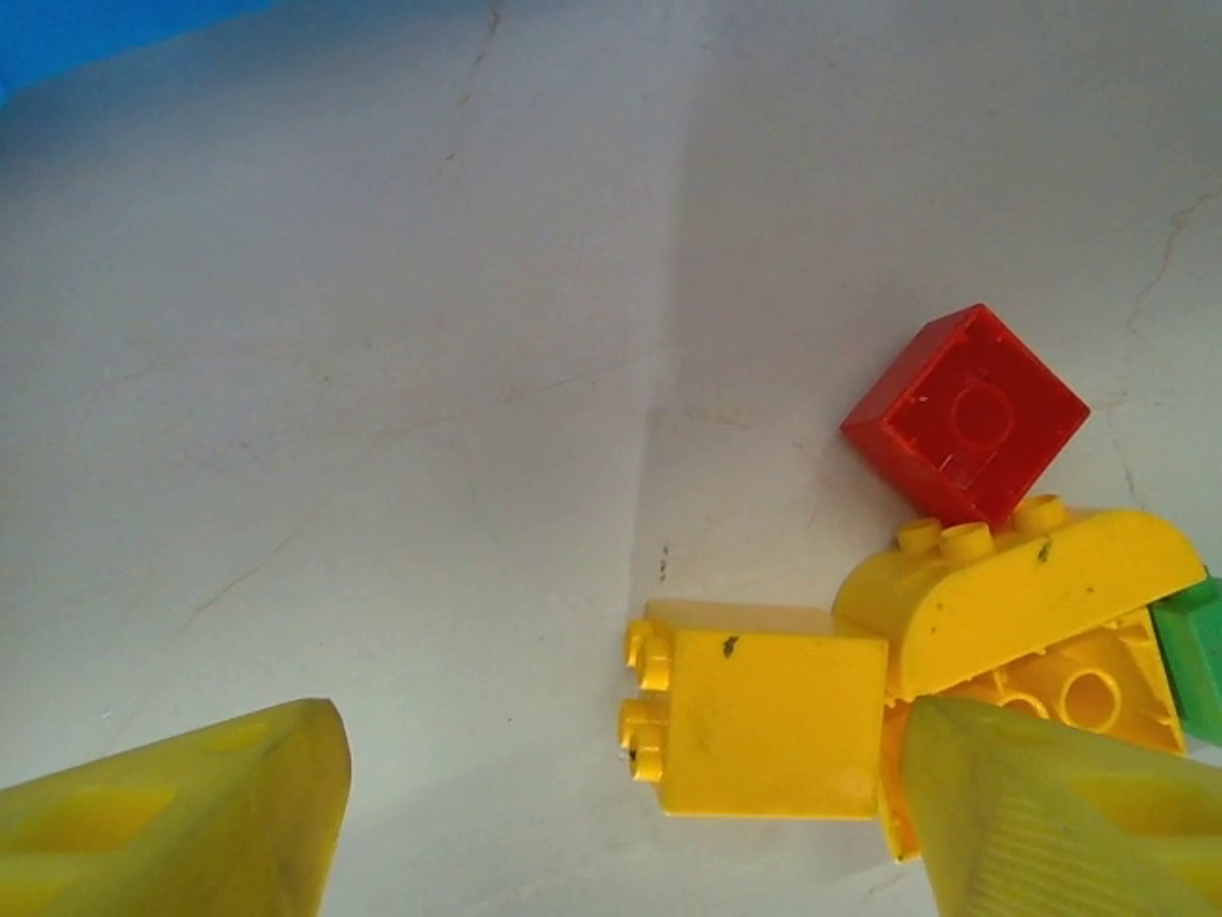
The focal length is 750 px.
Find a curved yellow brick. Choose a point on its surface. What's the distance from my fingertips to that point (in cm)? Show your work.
Where the fingertips would meet: pixel (624, 736), depth ≈ 9.4 cm
Curved yellow brick: pixel (965, 600), depth ≈ 13.3 cm
Ahead = object depth - fingertip depth = 13.3 - 9.4 = 3.9 cm
Right of the fingertips ≈ 6.2 cm
Down from the fingertips ≈ -0.9 cm
Straight-line distance = sqrt(ahead^2 + right^2 + down^2) = sqrt(3.9^2 + 6.2^2 + (-0.9)^2) = 7.4 cm
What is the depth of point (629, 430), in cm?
15.8
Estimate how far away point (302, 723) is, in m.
0.084
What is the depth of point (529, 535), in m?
0.155
